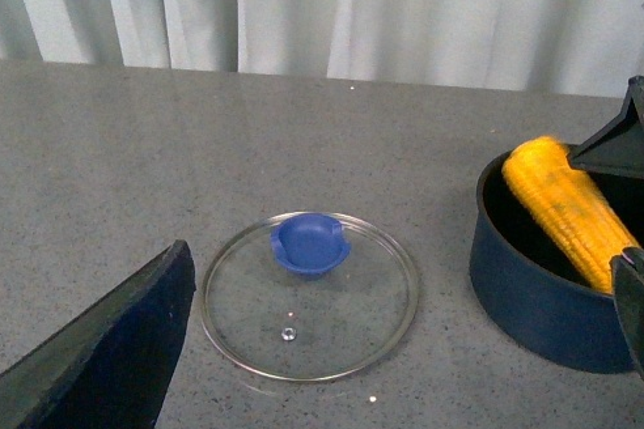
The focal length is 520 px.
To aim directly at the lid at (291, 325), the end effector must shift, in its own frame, down.
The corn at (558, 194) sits 307 millimeters from the gripper's fingertips.
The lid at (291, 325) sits 302 millimeters from the gripper's fingertips.
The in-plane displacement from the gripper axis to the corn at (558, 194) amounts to 141 millimeters to the right and 144 millimeters down.
